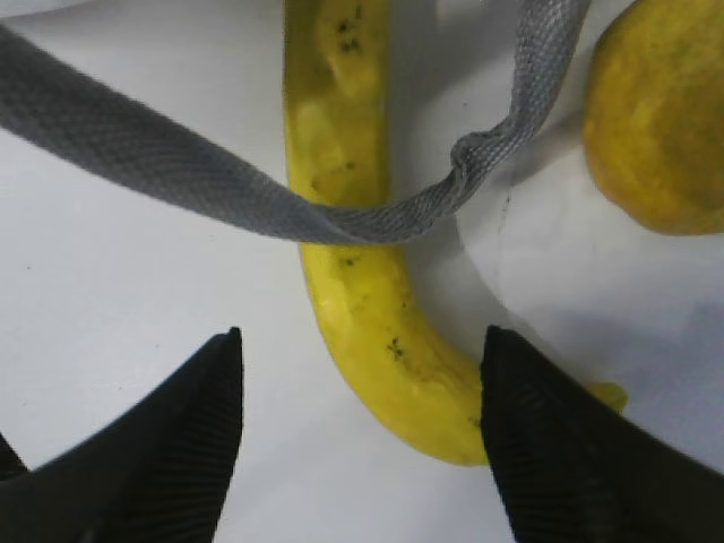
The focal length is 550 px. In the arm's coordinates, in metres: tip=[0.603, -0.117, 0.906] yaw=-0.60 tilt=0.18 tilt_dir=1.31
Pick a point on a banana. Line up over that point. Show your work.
Banana: at (362, 289)
Where the gripper would land: (365, 291)
Offset right in the picture ~ -0.001 m
Offset up in the picture ~ 0.001 m
Picture right, in the arm's axes = (cos(yaw), sin(yaw)) = (cos(-0.60), sin(-0.60)) = (0.825, -0.565)
Picture up, in the arm's axes = (-sin(yaw), cos(yaw)) = (0.565, 0.825)
Move = offset right * picture right + offset up * picture up = -0.001 * (0.825, -0.565) + 0.001 * (0.565, 0.825) = (0.000, 0.001) m
Goal = tip + move = (0.603, -0.117) + (0.000, 0.001) = (0.603, -0.116) m
Length of the move = sqrt(0.000**2 + 0.001**2) = 0.001 m
Lined up before moving (within 0.02 m)? 0.001 < 0.02, so yes
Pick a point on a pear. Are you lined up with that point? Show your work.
Pear: at (662, 126)
Where the gripper would land: (365, 291)
Offset right in the picture ~ 0.078 m
Offset up in the picture ~ 0.050 m
Picture right, in the arm's axes = (cos(yaw), sin(yaw)) = (cos(-0.60), sin(-0.60)) = (0.825, -0.565)
Picture up, in the arm's axes = (-sin(yaw), cos(yaw)) = (0.565, 0.825)
Move = offset right * picture right + offset up * picture up = 0.078 * (0.825, -0.565) + 0.050 * (0.565, 0.825) = (0.093, -0.003) m
Goal = tip + move = (0.603, -0.117) + (0.093, -0.003) = (0.696, -0.120) m
Length of the move = sqrt(0.093**2 + (-0.003)**2) = 0.093 m
Lined up (within 0.02 m)? 0.093 >= 0.02, so no
